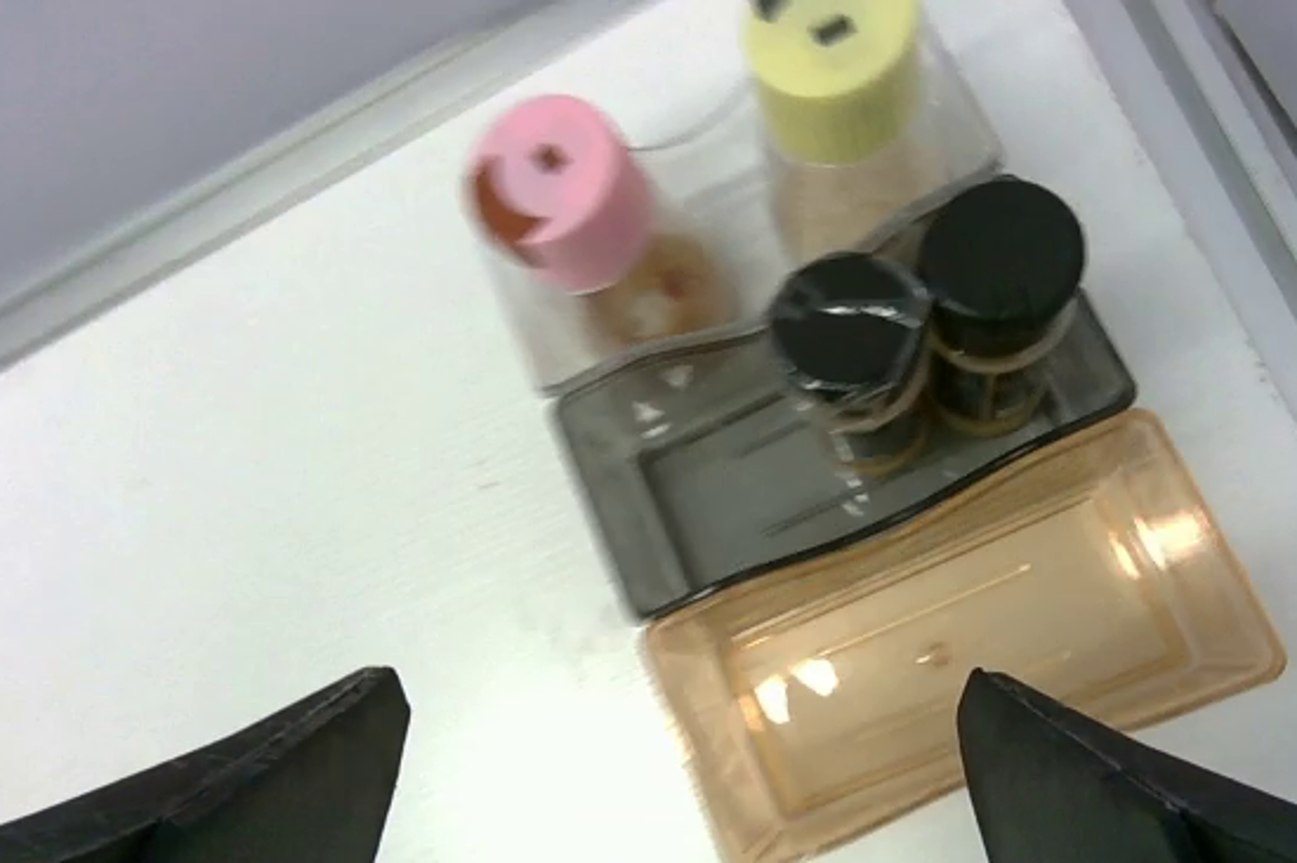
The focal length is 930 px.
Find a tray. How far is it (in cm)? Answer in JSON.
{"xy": [1078, 574], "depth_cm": 31.1}
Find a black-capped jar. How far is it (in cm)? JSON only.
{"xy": [1005, 248], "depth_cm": 22.6}
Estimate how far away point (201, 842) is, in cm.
8.9
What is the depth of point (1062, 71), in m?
0.337
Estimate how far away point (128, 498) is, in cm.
42.7
